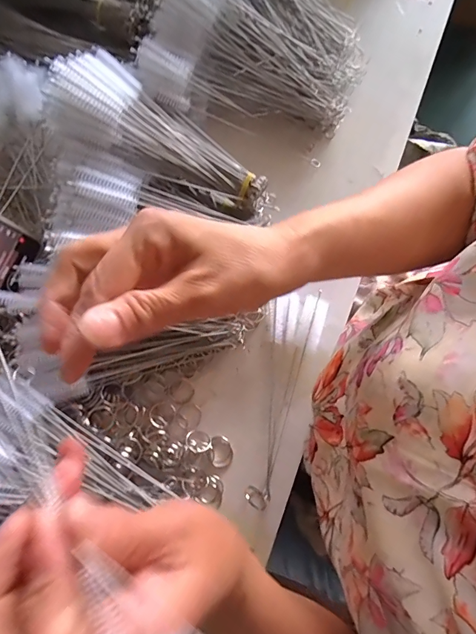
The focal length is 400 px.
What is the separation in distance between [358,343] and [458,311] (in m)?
0.105

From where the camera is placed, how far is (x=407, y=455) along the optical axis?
0.738 ft

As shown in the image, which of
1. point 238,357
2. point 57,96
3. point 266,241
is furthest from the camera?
point 238,357

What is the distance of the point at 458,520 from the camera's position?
0.195 m

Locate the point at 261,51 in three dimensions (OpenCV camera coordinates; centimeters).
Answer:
(2.4, -27.5, 41.3)

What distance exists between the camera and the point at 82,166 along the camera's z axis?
0.341 meters

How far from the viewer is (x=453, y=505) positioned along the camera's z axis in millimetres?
194

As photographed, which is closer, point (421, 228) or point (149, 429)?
point (421, 228)

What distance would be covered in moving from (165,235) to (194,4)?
341mm

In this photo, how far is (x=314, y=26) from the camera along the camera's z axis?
0.435 meters

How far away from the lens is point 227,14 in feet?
1.303

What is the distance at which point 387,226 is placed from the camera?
0.259 meters

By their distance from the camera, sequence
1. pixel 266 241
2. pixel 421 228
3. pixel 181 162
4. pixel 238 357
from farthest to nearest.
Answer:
pixel 238 357 → pixel 181 162 → pixel 421 228 → pixel 266 241

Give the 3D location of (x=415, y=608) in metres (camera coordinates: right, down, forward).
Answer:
(0.090, 0.148, 0.202)

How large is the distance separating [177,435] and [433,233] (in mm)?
282

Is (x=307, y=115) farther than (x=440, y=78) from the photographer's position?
No

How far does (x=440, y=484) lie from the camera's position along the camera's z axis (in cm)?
20.4

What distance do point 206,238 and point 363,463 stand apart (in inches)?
6.49

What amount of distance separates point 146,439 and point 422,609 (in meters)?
0.255

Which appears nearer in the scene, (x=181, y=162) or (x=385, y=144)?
(x=181, y=162)

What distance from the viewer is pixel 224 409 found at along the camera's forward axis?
398 millimetres

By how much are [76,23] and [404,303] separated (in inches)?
18.51

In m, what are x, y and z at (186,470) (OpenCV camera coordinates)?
(-0.048, 0.145, 0.377)
